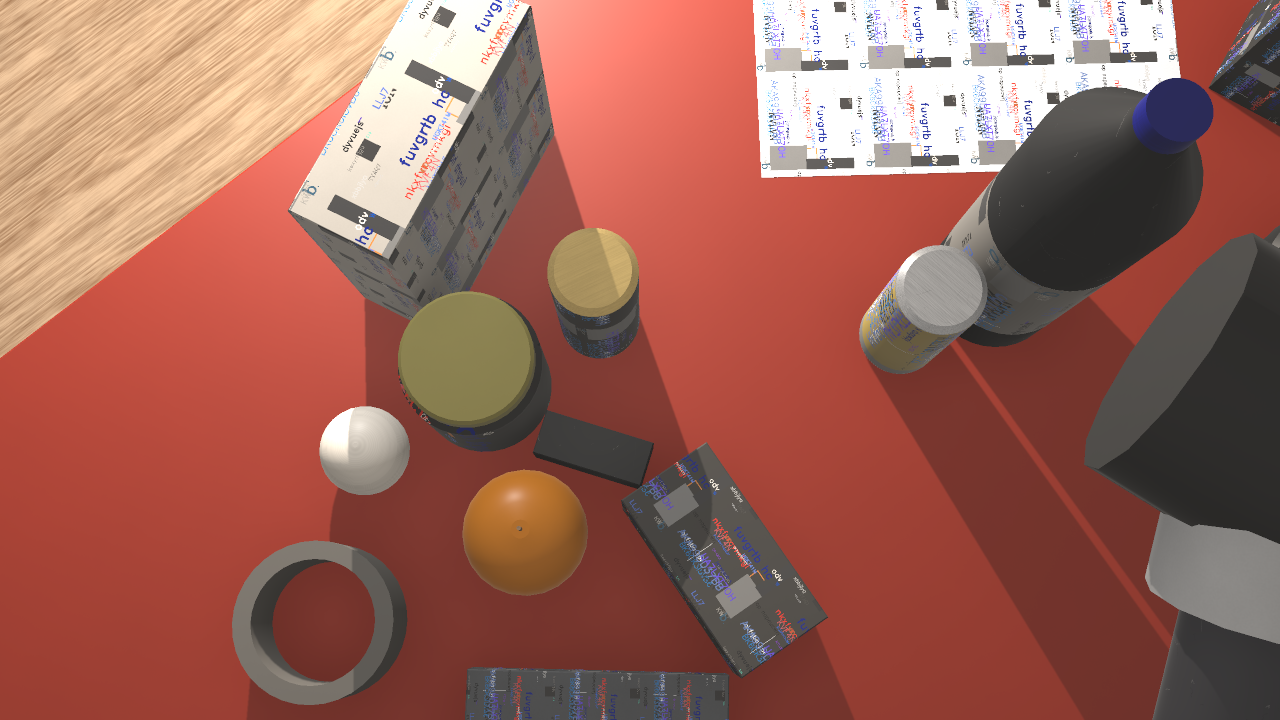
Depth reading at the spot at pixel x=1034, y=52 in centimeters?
91cm
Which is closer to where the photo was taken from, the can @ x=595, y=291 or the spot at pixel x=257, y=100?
the can @ x=595, y=291
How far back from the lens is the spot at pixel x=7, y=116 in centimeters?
160cm
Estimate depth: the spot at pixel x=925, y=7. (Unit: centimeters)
92cm
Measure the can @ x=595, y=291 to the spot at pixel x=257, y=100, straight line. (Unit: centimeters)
101cm
